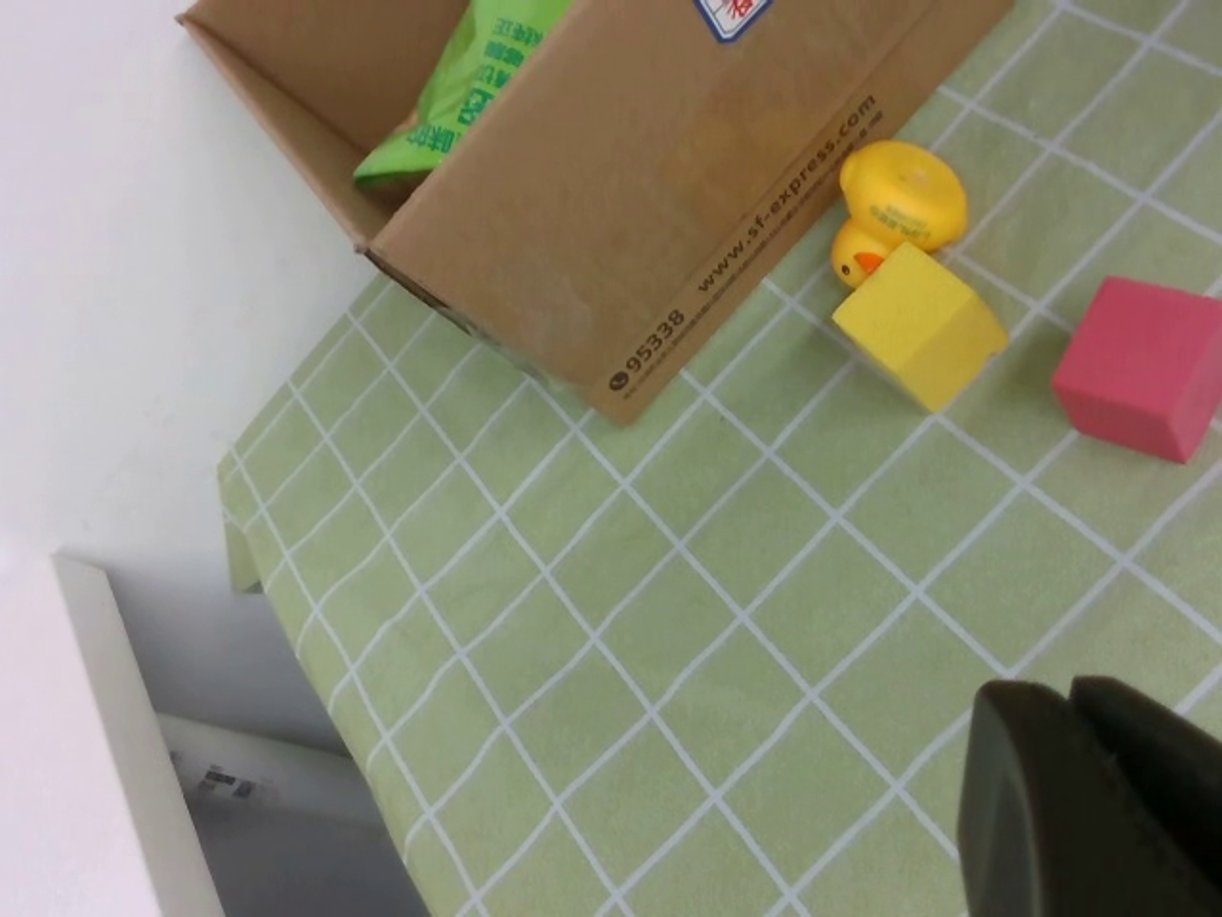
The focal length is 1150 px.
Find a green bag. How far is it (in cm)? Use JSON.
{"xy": [499, 33], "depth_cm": 42.9}
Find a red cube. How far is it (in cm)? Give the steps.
Pixel: (1138, 373)
Edge pixels: (1120, 445), (1168, 289)
Apparent size = sqrt((1168 - 1120)^2 + (445 - 289)^2) = 163 px
True size: about 5.0 cm
Depth = focal length * true size / apparent size = 1150 * 5.0 / 163 = 35.3 cm
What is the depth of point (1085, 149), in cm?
41.4
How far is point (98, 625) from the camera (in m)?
0.608
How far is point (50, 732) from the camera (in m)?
0.568
